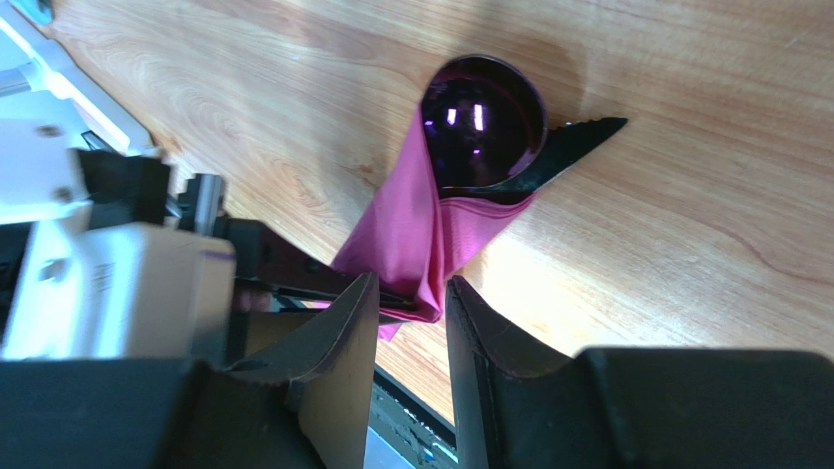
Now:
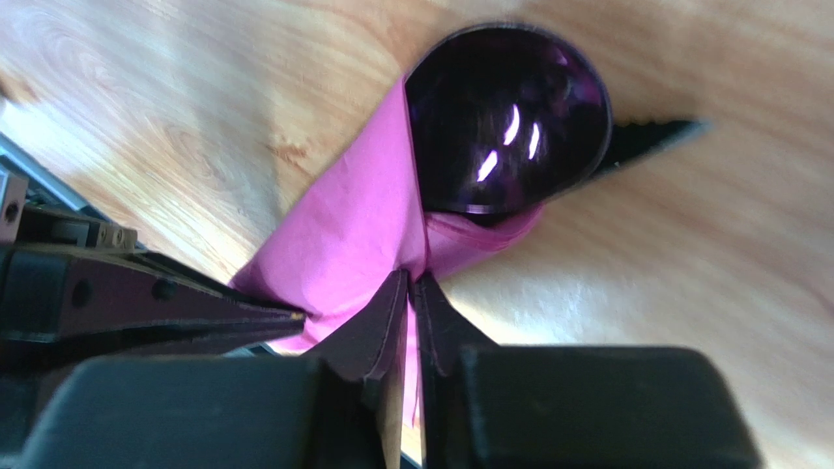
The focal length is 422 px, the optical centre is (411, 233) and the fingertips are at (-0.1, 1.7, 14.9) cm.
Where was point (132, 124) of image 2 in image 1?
[247, 161]
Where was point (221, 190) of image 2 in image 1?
[312, 206]
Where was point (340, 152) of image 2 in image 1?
[395, 165]
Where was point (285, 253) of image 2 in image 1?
[362, 243]
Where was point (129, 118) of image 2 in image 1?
[246, 157]
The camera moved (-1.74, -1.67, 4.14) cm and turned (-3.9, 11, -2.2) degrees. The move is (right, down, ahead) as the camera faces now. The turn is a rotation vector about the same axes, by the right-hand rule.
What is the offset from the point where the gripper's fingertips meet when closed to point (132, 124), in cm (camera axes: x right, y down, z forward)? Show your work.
Same point in image 1: (247, 161)
Lens distortion: small, but the parallax is too slight for a reliable depth
Depth by eye ≈ 22.5 cm
Right of the camera ≈ -15.1 cm
Down from the camera ≈ -5.9 cm
From the fingertips = (right, down, depth) - fingertips = (-15.1, -5.9, 22.5) - (-0.1, 1.7, 14.9) = (-15.0, -7.6, 7.6) cm
Would closing now pinch that exact spot? no
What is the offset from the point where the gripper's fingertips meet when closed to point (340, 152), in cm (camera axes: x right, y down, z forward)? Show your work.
Same point in image 1: (395, 165)
Lens distortion: small
Corrected for the turn = (395, 165) rotated by (3.9, -11, 2.2) degrees = (315, 131)
Parallax in x = 315 - 340 = -25 px
Pixels from centre = 315 - 411 = -96 px
Depth = (focal length · move right - pixels from centre · move ahead) / parallax = (422 · (-1.74) - (-96) · 4.14) / (-25) = (-734.28 - (-397.44)) / (-25) = -336.84 / (-25) = 13.5 cm
Right of the camera = (x - centre x) · depth / focal length = (340 - 411) · 13.5 / 422 = -2.3 cm
Down from the camera = (y - centre y) · depth / focal length = (152 - 233) · 13.5 / 422 = -2.6 cm
From the fingertips = (right, down, depth) - fingertips = (-2.3, -2.6, 13.5) - (-0.1, 1.7, 14.9) = (-2.2, -4.3, -1.4) cm
Would closing now pinch that exact spot? no
